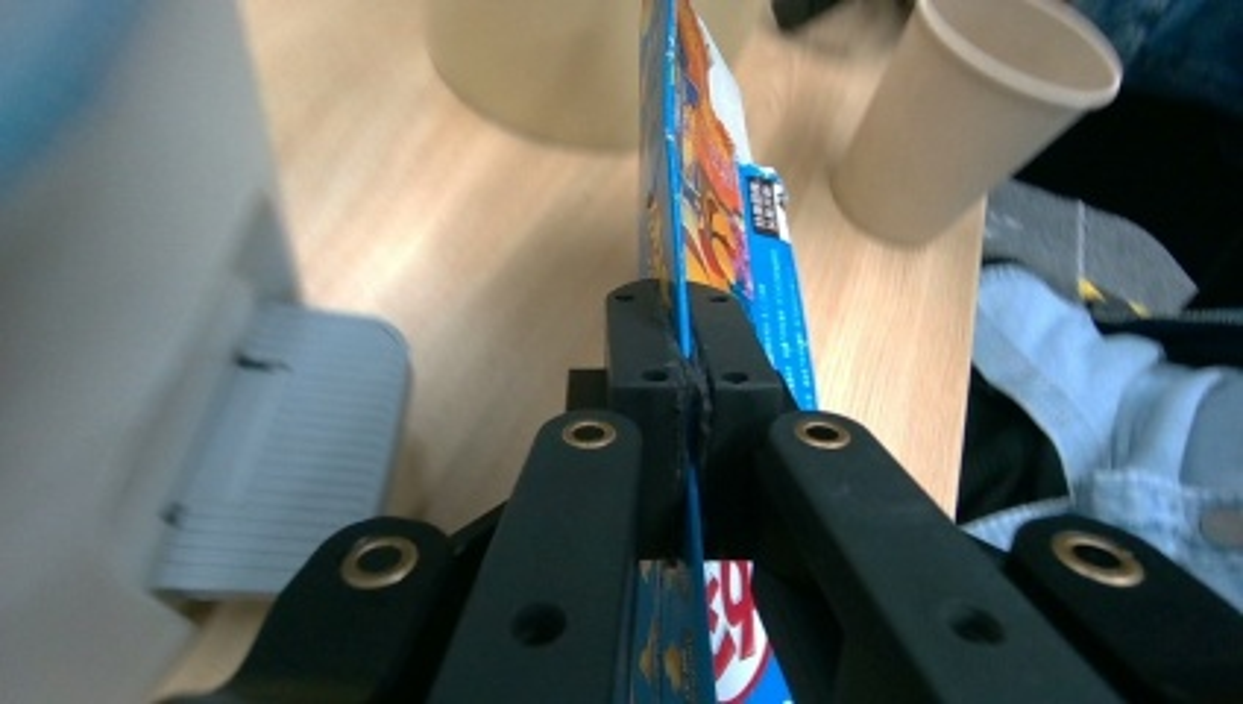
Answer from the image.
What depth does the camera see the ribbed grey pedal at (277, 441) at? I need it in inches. ~5.4 inches
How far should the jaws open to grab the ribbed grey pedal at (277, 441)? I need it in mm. ~40 millimeters
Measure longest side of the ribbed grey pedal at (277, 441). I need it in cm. ~6.4 centimeters
